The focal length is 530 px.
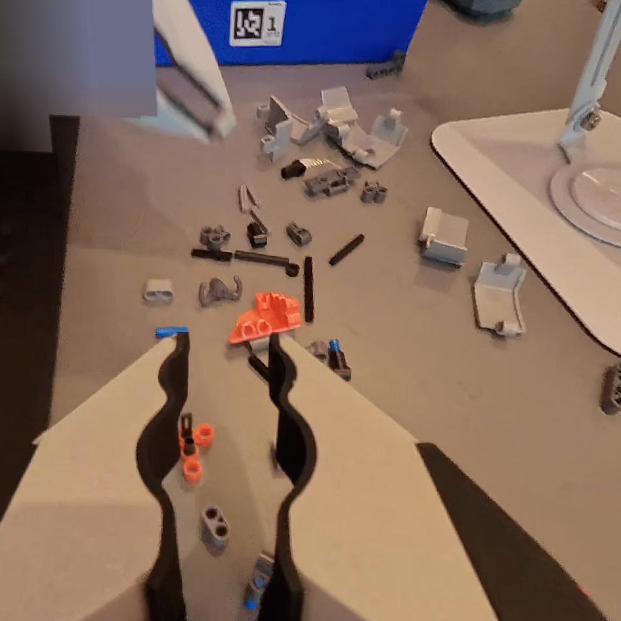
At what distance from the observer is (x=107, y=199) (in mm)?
321

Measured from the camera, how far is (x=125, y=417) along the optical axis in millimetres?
93

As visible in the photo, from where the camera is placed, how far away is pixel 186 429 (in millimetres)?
212

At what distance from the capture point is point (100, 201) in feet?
1.044

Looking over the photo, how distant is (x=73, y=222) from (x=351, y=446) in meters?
0.267

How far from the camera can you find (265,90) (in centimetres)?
43.5

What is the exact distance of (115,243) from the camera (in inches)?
11.68

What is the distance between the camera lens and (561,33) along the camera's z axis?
0.581m

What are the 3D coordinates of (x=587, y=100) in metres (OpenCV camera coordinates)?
(0.181, -0.137, 0.418)

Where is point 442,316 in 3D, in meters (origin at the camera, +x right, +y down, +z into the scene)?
(0.068, 0.006, 0.304)

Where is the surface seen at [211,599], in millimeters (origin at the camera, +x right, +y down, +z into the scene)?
(-37, 108, 181)

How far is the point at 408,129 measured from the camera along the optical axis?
1.401 ft

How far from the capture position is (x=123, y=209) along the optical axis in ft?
1.043
